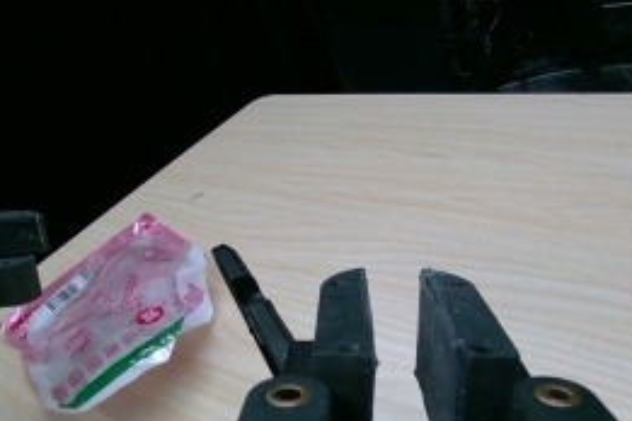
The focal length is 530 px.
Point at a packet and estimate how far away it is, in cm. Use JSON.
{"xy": [107, 310], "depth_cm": 38.7}
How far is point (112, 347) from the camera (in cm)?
33.6
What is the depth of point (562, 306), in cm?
30.0
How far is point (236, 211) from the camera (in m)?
0.496
